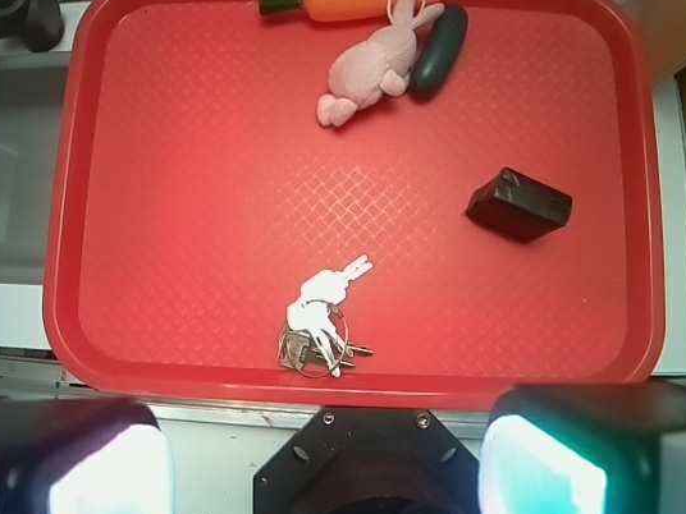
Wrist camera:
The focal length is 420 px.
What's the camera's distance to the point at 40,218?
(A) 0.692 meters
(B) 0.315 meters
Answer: B
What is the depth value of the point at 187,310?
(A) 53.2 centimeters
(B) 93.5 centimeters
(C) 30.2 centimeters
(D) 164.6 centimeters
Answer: C
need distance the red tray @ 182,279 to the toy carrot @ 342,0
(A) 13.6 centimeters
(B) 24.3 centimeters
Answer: B
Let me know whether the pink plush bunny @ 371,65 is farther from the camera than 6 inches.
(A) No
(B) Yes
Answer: B
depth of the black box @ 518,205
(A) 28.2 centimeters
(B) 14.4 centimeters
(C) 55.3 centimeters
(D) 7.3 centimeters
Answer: A
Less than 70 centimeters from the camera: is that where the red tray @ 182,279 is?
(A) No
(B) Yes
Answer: B
